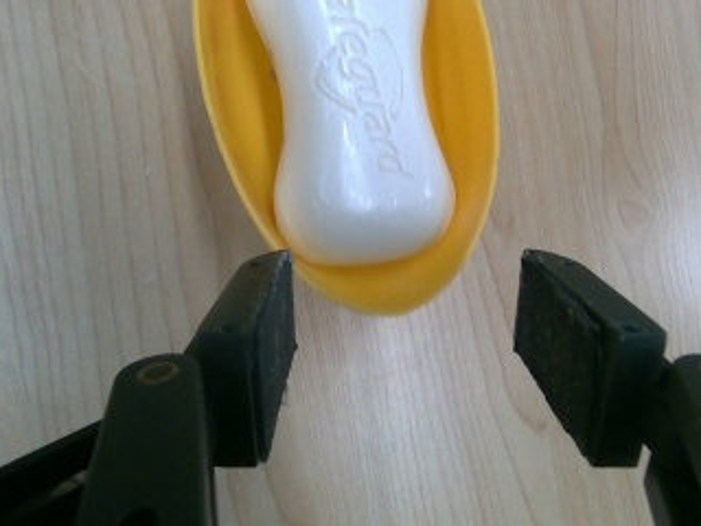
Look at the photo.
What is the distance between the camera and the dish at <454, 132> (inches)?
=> About 5.5 inches
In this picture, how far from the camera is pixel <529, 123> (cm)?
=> About 18.6 centimetres
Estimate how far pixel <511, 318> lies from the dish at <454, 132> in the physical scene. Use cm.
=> About 8.2 centimetres
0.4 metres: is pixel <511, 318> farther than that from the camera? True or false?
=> False
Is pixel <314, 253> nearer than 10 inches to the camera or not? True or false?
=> True
